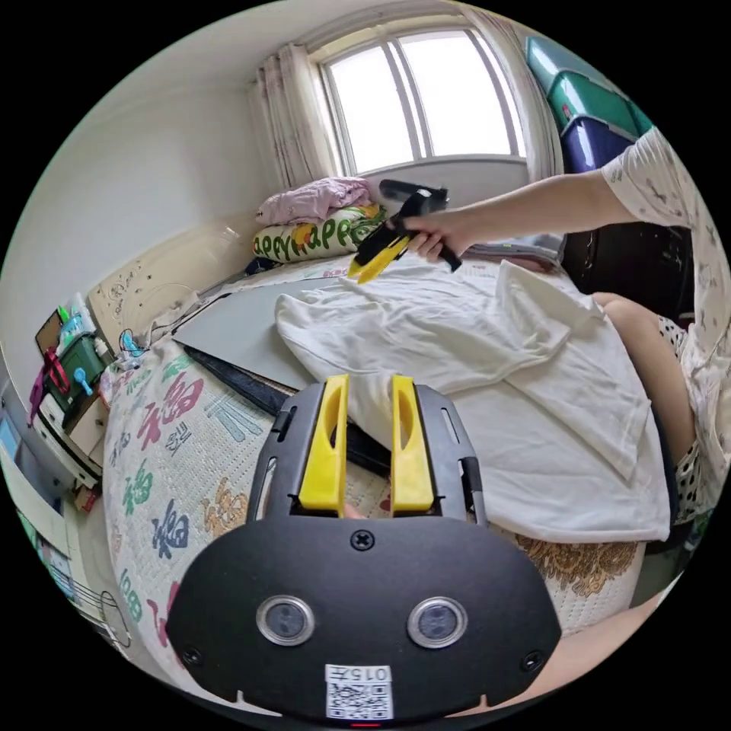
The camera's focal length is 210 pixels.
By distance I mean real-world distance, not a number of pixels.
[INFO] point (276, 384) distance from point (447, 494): 31 cm.
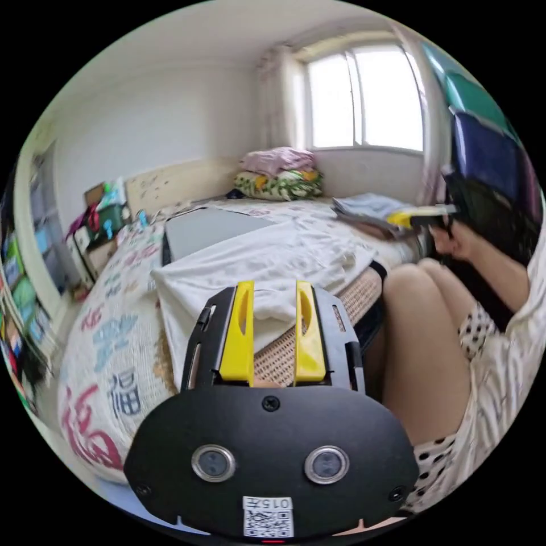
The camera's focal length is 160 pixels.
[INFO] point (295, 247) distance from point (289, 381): 35 cm.
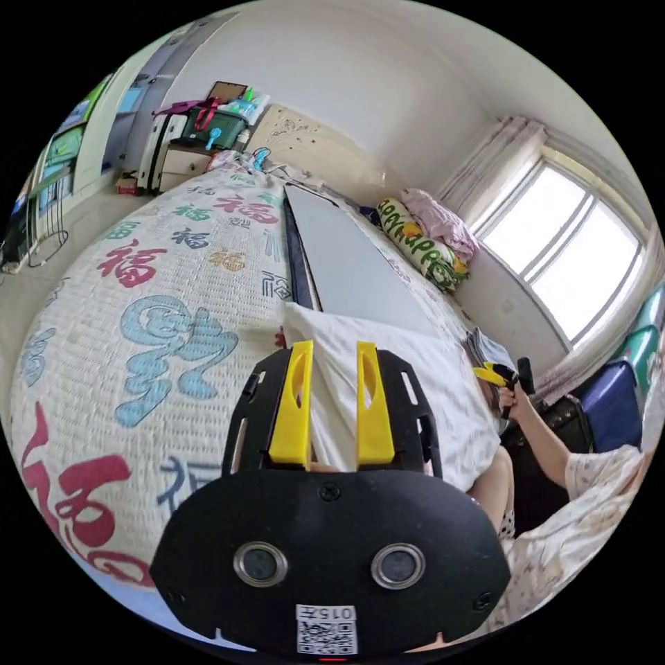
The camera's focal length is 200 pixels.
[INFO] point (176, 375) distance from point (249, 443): 18 cm.
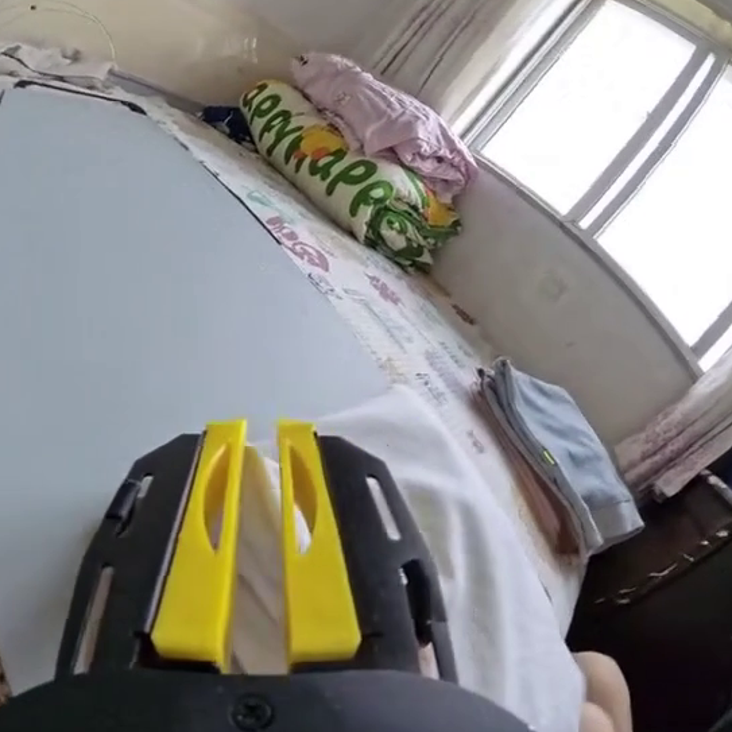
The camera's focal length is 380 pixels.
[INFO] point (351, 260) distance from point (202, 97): 140 cm.
